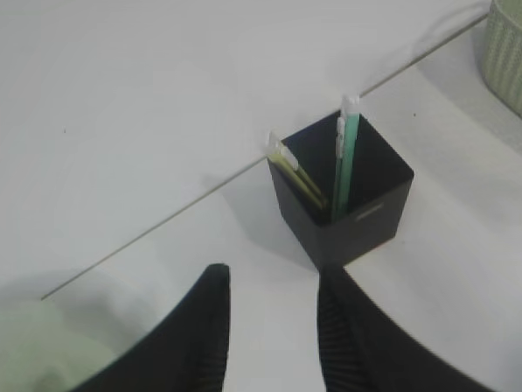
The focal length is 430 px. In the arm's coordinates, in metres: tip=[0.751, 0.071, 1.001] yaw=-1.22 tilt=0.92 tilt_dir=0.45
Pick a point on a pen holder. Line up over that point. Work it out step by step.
Pen holder: at (361, 234)
Spot straight below the gripper: (306, 388)
Gap right in the image: about 0.044 m
Gap up in the image: about 0.092 m
Image right, in the arm's axes = (cos(yaw), sin(yaw)) = (cos(-1.22), sin(-1.22)) = (0.344, -0.939)
Image up, in the arm's axes = (-sin(yaw), cos(yaw)) = (0.939, 0.344)
Move = gap right * image right + gap up * image up = 0.044 * (0.344, -0.939) + 0.092 * (0.939, 0.344) = (0.102, -0.010) m
Goal = tip + move = (0.751, 0.071) + (0.102, -0.010) = (0.853, 0.061) m
Distance to move = sqrt(0.102^2 + (-0.010)^2) = 0.102 m
Lined up before the move (within 0.02 m)? 0.102 >= 0.02, so no
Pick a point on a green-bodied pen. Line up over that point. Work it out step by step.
Green-bodied pen: at (345, 153)
Spot straight below the gripper: (306, 388)
Gap right in the image: about 0.037 m
Gap up in the image: about 0.142 m
Image right, in the arm's axes = (cos(yaw), sin(yaw)) = (cos(-1.22), sin(-1.22)) = (0.344, -0.939)
Image up, in the arm's axes = (-sin(yaw), cos(yaw)) = (0.939, 0.344)
Move = gap right * image right + gap up * image up = 0.037 * (0.344, -0.939) + 0.142 * (0.939, 0.344) = (0.146, 0.014) m
Goal = tip + move = (0.751, 0.071) + (0.146, 0.014) = (0.897, 0.085) m
Distance to move = sqrt(0.146^2 + 0.014^2) = 0.147 m
Lined up before the move (within 0.02 m)? 0.147 >= 0.02, so no
